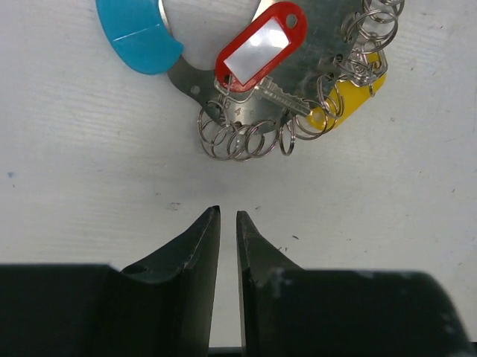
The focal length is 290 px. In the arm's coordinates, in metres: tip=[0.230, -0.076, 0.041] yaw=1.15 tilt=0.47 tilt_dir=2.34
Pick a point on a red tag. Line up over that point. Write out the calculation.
Red tag: pixel (276, 35)
Going straight down, the gripper lands at: (219, 187)
Offset right in the image ≈ 0.026 m
Offset up in the image ≈ 0.083 m
Image right, in the arm's axes = (cos(yaw), sin(yaw)) = (cos(1.15), sin(1.15)) = (0.408, 0.913)
Image up, in the arm's axes = (-sin(yaw), cos(yaw)) = (-0.913, 0.408)
Move = offset right * image right + offset up * image up = 0.026 * (0.408, 0.913) + 0.083 * (-0.913, 0.408) = (-0.065, 0.058) m
New position = tip + move = (0.230, -0.076) + (-0.065, 0.058) = (0.165, -0.018) m
Length of the move = sqrt((-0.065)^2 + 0.058^2) = 0.087 m
Lined up before moving (within 0.02 m)? 0.087 >= 0.02, so no
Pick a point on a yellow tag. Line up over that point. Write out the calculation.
Yellow tag: pixel (355, 96)
Going straight down, the gripper lands at: (219, 187)
Offset right in the image ≈ 0.073 m
Offset up in the image ≈ 0.054 m
Image right, in the arm's axes = (cos(yaw), sin(yaw)) = (cos(1.15), sin(1.15)) = (0.408, 0.913)
Image up, in the arm's axes = (-sin(yaw), cos(yaw)) = (-0.913, 0.408)
Move = offset right * image right + offset up * image up = 0.073 * (0.408, 0.913) + 0.054 * (-0.913, 0.408) = (-0.020, 0.089) m
New position = tip + move = (0.230, -0.076) + (-0.020, 0.089) = (0.210, 0.013) m
Length of the move = sqrt((-0.020)^2 + 0.089^2) = 0.091 m
Lined up before moving (within 0.02 m)? 0.091 >= 0.02, so no
